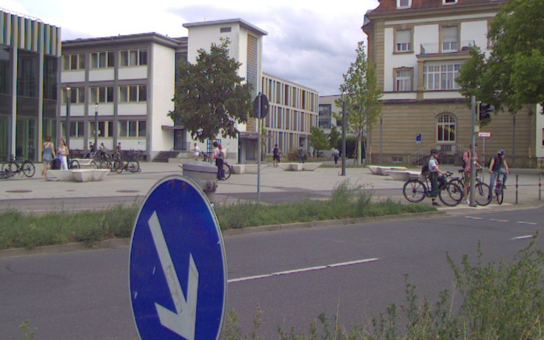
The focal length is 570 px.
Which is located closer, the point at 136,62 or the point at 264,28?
the point at 136,62

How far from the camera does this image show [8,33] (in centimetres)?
3810

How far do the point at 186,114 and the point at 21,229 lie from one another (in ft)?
50.9

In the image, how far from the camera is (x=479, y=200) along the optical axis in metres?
18.6

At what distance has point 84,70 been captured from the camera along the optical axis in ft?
177

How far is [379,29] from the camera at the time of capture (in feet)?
196

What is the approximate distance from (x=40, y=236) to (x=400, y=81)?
177 ft

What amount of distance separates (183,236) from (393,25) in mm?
53348

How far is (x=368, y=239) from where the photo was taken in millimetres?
10064

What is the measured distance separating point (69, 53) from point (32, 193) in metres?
45.1

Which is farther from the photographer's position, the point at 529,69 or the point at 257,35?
the point at 257,35

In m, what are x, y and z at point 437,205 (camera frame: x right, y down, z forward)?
(4.43, 0.90, 15.85)

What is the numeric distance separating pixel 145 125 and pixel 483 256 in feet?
150

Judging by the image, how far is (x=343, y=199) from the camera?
515 inches

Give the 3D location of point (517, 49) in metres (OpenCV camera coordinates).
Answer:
(14.61, -6.93, 35.07)

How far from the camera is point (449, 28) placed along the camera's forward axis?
57505 mm

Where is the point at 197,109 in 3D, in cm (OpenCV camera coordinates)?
(-315, -242, 2359)

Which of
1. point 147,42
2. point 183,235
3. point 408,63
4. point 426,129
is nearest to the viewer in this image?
point 183,235

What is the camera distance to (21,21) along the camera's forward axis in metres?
38.8

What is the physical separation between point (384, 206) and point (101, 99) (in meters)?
43.8

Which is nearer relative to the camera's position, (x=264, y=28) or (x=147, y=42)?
(x=147, y=42)

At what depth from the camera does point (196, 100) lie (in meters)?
25.2

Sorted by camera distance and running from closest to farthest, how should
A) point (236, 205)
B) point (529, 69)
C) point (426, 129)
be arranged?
1. point (236, 205)
2. point (529, 69)
3. point (426, 129)
